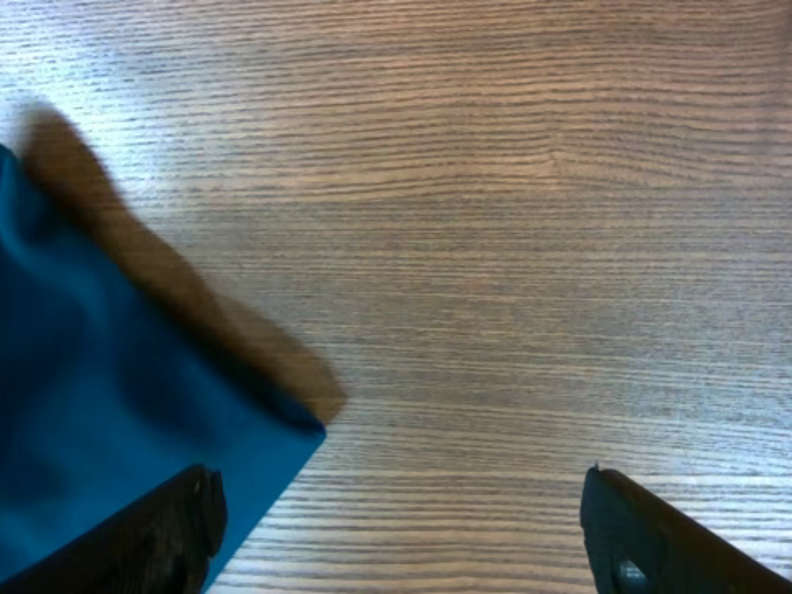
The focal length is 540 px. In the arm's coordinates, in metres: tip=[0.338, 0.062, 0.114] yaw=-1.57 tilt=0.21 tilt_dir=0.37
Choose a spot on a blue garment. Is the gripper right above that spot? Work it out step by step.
Blue garment: pixel (56, 398)
Going straight down, the gripper lands at: (428, 311)
Offset right in the image ≈ -0.162 m
Offset up in the image ≈ -0.043 m
Image right, in the arm's axes = (cos(yaw), sin(yaw)) = (cos(-1.57), sin(-1.57)) = (0.001, -1.000)
Image up, in the arm's axes = (-sin(yaw), cos(yaw)) = (1.000, 0.001)
Move = offset right × image right + offset up × image up = -0.162 × (0.001, -1.000) + (-0.043) × (1.000, 0.001) = (-0.043, 0.162) m
Goal = tip + move = (0.338, 0.062) + (-0.043, 0.162) = (0.295, 0.224) m
Length of the move = √((-0.043)² + 0.162²) = 0.168 m
Lined up (within 0.02 m)? 0.168 ≥ 0.02, so no
